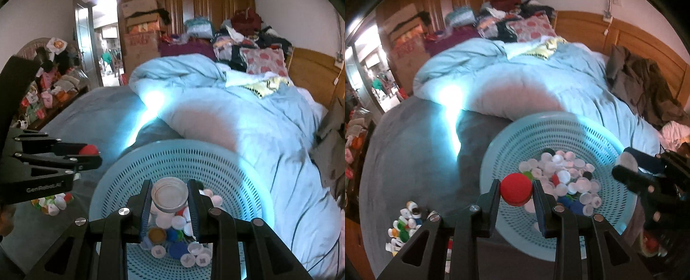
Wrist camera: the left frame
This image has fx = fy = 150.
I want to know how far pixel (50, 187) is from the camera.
approximately 0.076 metres
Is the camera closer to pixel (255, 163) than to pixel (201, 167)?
yes
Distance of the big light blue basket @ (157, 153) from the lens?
approximately 0.376 metres
